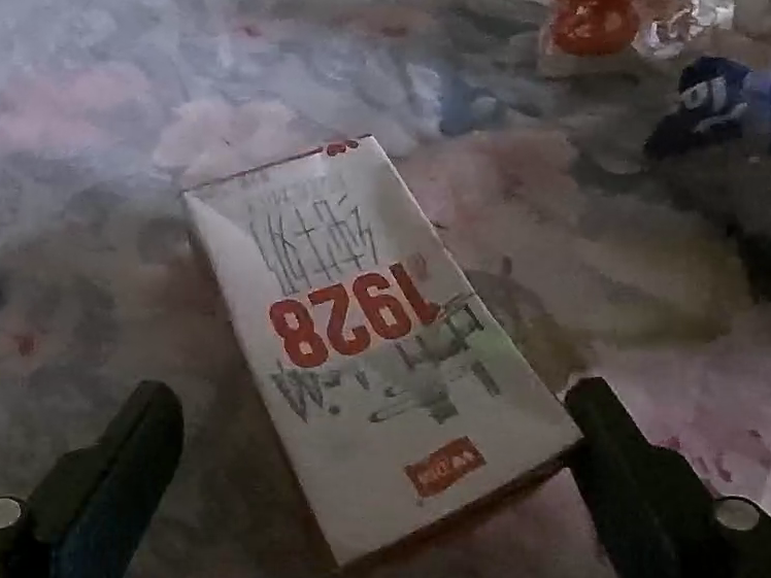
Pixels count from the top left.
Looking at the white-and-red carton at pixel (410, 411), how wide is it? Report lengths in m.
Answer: About 0.044 m
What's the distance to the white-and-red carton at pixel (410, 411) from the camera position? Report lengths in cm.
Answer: About 10.4 cm
